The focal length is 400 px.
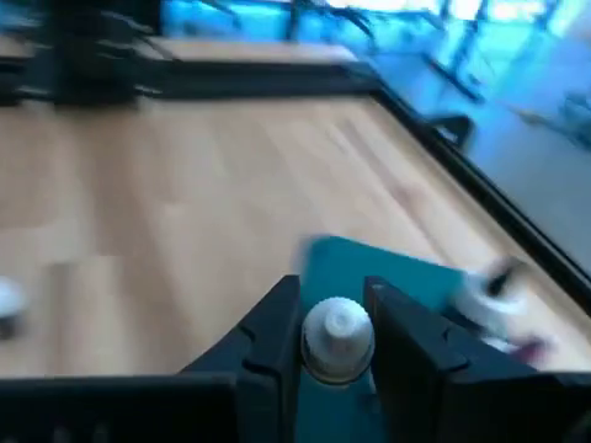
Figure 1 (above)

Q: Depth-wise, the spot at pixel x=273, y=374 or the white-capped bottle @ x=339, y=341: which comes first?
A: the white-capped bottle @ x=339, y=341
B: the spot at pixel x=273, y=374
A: B
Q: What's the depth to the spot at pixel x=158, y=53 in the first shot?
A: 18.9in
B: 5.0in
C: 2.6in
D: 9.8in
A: A
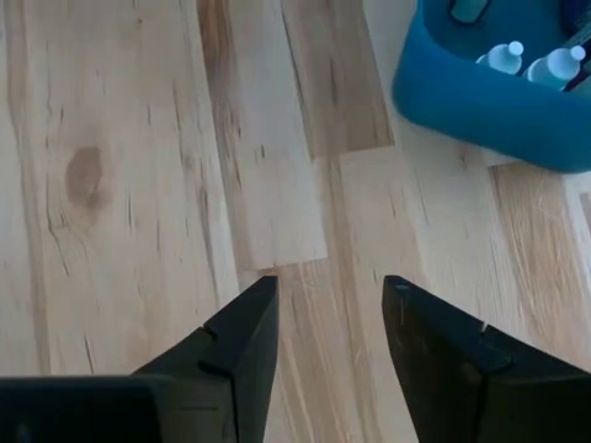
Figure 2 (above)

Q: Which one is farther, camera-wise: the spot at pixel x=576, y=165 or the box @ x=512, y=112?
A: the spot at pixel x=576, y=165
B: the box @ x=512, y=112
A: A
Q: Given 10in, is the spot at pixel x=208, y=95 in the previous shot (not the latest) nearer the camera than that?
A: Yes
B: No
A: B
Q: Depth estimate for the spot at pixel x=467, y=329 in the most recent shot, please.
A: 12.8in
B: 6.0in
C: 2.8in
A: C
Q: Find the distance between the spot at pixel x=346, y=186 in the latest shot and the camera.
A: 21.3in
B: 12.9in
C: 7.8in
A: C
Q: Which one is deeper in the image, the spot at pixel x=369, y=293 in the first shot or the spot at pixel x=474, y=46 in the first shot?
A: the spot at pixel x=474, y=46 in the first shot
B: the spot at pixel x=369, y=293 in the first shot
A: A
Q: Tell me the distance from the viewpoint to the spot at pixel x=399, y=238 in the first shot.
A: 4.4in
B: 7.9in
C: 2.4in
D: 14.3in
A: D
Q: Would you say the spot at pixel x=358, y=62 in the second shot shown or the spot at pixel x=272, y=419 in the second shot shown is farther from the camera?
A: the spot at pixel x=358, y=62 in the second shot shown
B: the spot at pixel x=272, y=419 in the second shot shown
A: A
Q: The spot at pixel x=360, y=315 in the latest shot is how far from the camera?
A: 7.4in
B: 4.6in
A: A
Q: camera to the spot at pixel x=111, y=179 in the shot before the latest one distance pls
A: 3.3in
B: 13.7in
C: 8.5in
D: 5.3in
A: B
